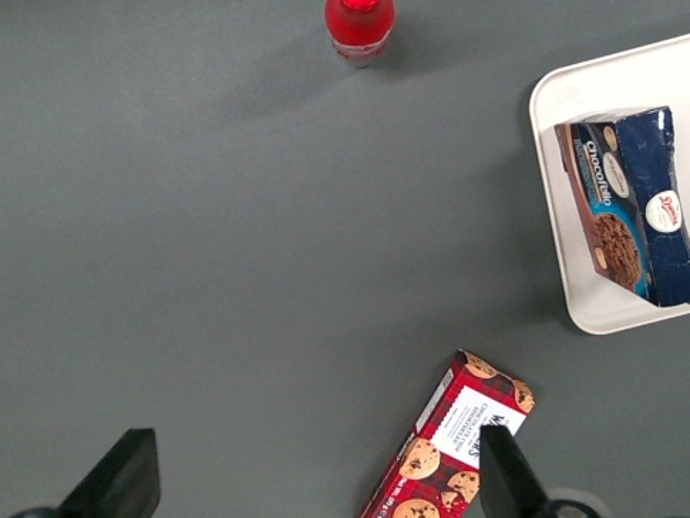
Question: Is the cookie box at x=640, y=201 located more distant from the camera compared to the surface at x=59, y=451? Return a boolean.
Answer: false

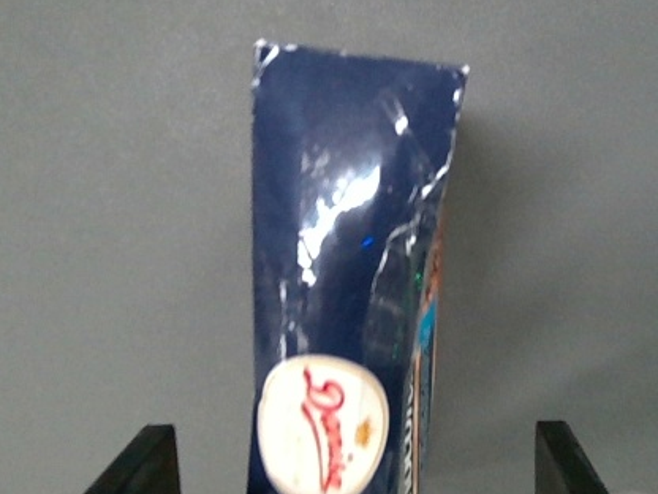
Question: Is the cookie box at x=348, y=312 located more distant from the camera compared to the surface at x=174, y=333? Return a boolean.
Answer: false

